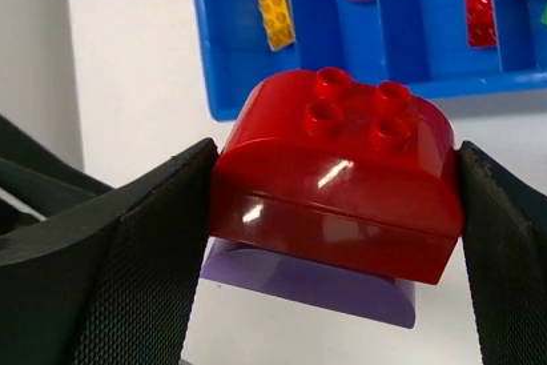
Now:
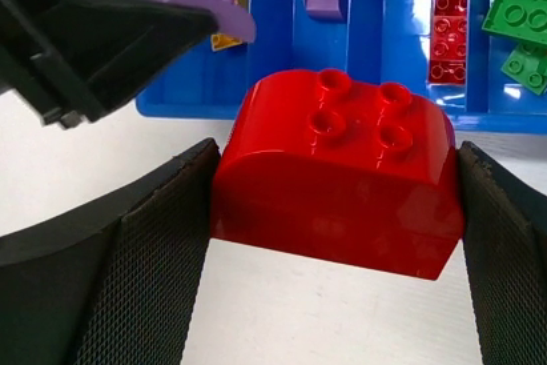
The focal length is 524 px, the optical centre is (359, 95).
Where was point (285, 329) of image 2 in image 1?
hidden
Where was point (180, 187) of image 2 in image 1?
on the gripper
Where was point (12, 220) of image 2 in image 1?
hidden
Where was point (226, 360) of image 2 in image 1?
[333, 333]
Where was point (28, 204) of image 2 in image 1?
hidden
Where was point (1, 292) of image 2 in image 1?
on the gripper
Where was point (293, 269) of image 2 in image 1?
hidden
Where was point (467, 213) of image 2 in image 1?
on the gripper
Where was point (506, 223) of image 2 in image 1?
on the gripper
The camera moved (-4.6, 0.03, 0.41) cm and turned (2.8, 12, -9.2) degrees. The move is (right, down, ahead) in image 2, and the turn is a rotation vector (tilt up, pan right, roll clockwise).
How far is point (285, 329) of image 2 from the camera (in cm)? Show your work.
In image 1: hidden, so can't triangulate
Depth ≈ 43.7 cm
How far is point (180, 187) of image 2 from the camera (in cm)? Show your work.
In image 1: it moves with the camera, so can't triangulate
Depth ≈ 11.7 cm
